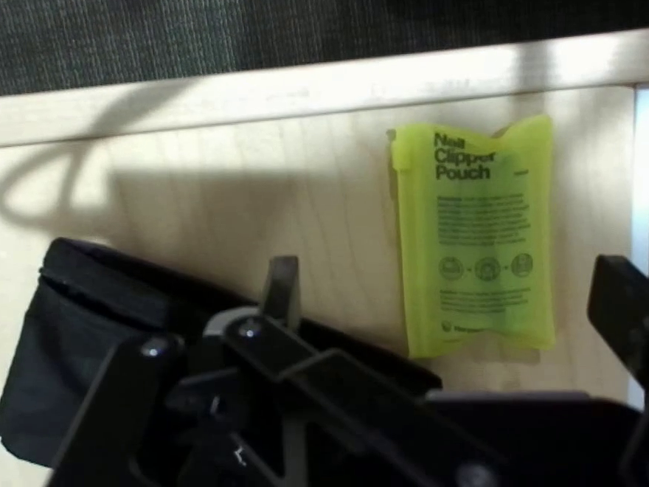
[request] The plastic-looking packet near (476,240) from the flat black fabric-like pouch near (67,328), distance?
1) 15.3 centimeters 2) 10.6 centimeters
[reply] 1) 15.3 centimeters
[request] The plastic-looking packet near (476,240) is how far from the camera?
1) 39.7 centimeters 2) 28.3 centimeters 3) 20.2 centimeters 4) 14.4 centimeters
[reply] 3) 20.2 centimeters
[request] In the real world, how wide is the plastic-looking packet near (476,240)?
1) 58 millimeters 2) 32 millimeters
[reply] 1) 58 millimeters
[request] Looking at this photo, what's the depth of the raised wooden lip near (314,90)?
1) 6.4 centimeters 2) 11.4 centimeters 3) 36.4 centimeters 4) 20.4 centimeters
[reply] 4) 20.4 centimeters
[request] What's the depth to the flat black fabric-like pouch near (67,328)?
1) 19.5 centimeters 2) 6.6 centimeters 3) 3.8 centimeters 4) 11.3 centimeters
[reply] 1) 19.5 centimeters
